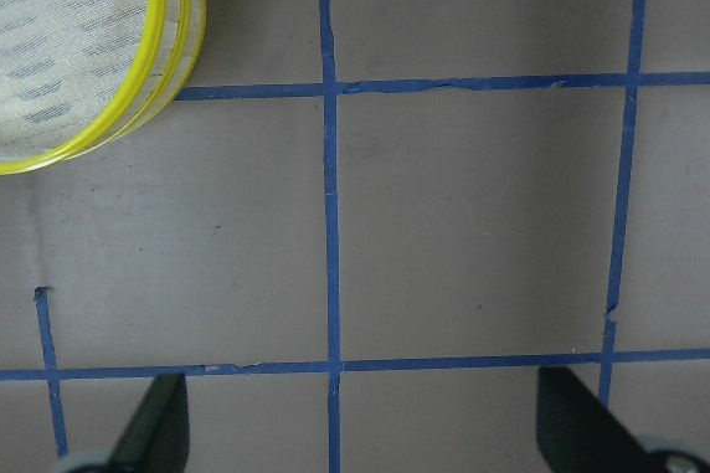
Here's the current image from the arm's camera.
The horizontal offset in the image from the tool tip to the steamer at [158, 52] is eleven centimetres to the left.
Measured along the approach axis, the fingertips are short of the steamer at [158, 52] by nineteen centimetres.
